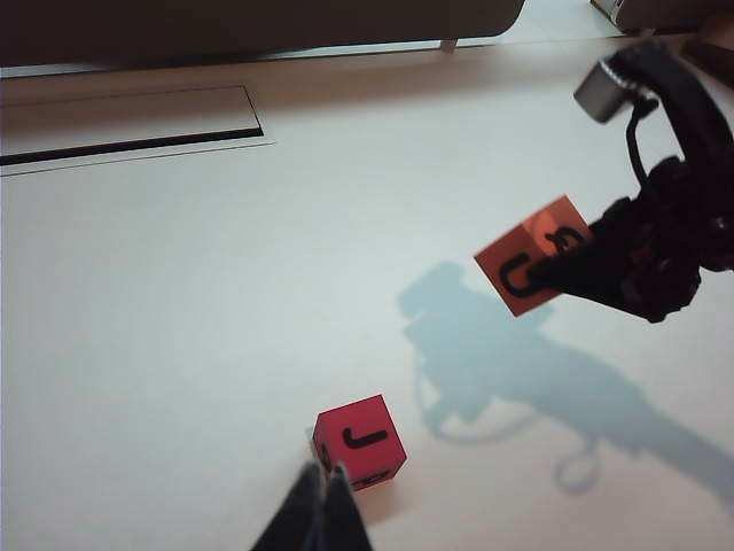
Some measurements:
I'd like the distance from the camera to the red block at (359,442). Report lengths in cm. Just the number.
37.8
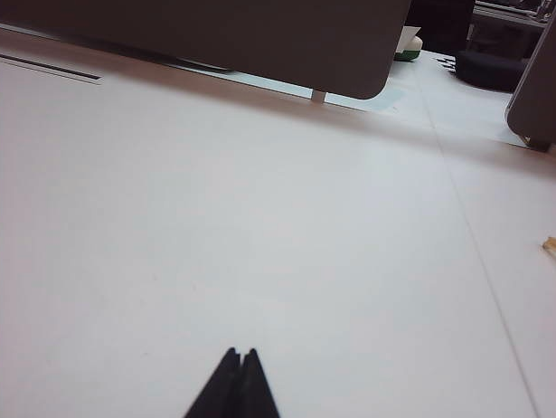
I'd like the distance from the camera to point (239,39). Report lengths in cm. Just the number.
67.7
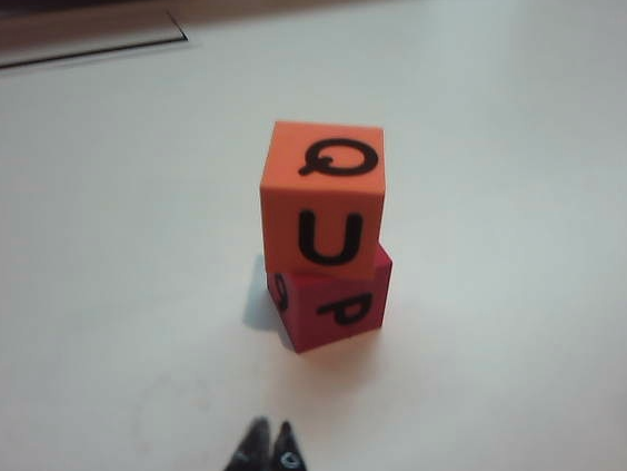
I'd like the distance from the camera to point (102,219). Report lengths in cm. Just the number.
34.5
